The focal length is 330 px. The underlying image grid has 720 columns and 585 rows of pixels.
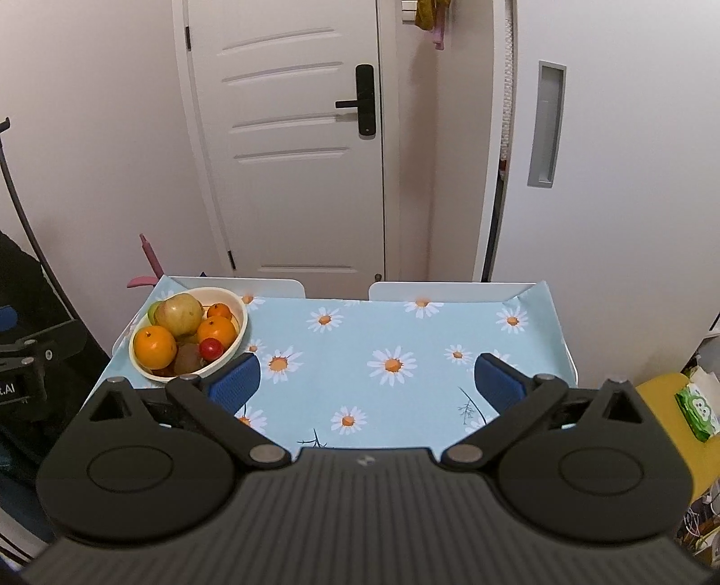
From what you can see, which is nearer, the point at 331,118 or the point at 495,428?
the point at 495,428

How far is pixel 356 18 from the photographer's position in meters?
0.920

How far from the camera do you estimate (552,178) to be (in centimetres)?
45.3

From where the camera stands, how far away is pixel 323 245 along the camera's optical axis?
4.913 feet

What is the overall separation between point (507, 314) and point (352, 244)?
1057 mm

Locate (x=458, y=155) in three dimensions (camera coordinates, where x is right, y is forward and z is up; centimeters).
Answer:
(20.7, 68.7, 27.0)

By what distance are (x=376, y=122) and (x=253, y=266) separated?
2.992 feet

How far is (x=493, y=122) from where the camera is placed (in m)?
0.415

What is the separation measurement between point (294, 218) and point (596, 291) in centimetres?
120.0

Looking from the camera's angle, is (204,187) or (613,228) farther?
(204,187)

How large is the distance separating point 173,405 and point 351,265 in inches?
58.37

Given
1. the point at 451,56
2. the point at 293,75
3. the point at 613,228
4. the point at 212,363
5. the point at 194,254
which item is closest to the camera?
the point at 212,363

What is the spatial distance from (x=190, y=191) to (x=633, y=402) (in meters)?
1.526

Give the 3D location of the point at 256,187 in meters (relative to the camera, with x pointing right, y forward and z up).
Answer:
(-0.466, 1.354, 0.386)

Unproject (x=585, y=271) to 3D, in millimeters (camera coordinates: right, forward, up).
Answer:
(425, 546, 13)

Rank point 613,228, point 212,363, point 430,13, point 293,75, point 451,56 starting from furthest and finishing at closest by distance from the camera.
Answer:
1. point 293,75
2. point 451,56
3. point 430,13
4. point 613,228
5. point 212,363

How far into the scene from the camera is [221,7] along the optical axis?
88.6 centimetres

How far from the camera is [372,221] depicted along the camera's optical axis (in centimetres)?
140.9

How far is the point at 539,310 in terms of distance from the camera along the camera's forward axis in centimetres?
44.4

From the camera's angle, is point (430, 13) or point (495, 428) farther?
point (430, 13)

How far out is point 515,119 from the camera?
40.9 cm

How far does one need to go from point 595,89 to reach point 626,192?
0.197 m

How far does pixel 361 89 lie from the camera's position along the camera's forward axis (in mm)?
1073
